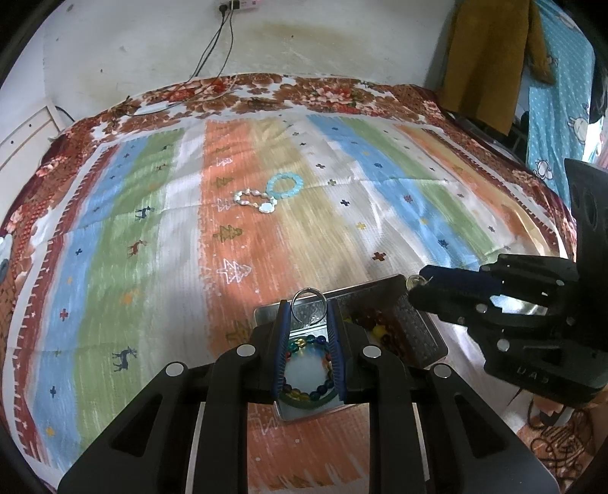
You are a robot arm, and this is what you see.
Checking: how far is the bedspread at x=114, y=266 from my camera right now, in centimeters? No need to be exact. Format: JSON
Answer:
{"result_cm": 24}
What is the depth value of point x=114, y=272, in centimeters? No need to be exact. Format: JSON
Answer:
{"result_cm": 23}
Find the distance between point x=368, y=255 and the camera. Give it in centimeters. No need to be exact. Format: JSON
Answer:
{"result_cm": 31}
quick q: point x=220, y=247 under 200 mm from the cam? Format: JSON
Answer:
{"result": false}
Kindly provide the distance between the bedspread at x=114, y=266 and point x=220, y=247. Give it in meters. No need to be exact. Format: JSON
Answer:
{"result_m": 0.16}
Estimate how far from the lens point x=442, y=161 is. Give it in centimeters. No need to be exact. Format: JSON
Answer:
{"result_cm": 59}
